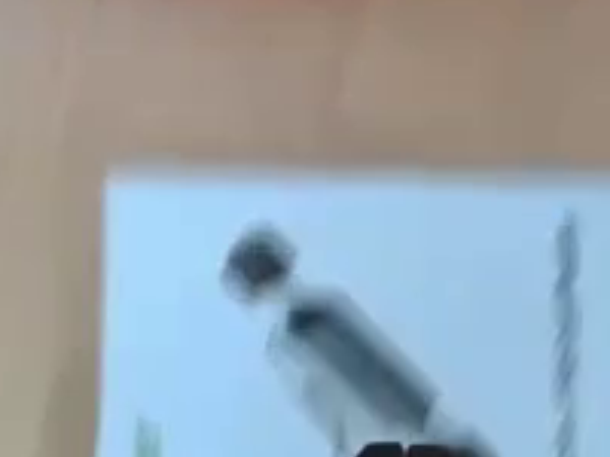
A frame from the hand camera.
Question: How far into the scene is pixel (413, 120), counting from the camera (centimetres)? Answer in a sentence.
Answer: The distance from the camera to pixel (413, 120) comes out to 23.2 centimetres.

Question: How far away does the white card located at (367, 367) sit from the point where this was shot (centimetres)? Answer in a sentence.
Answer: In camera coordinates, the white card located at (367, 367) has a depth of 20.9 centimetres.

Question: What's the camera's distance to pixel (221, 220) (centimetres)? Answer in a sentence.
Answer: In this image, the depth of pixel (221, 220) is roughly 21.9 centimetres.

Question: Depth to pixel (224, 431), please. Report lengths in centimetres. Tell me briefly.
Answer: From the lens, pixel (224, 431) is about 20.8 centimetres away.

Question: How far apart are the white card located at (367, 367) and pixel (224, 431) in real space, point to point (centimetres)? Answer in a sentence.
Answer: The 3D distance between the white card located at (367, 367) and pixel (224, 431) comes to 3.3 centimetres.

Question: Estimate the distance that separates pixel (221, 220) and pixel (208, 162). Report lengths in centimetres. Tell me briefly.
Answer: The distance separating pixel (221, 220) and pixel (208, 162) is roughly 1.7 centimetres.

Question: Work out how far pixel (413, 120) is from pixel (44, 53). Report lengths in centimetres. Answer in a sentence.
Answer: A straight line from pixel (413, 120) to pixel (44, 53) would be 8.6 centimetres long.

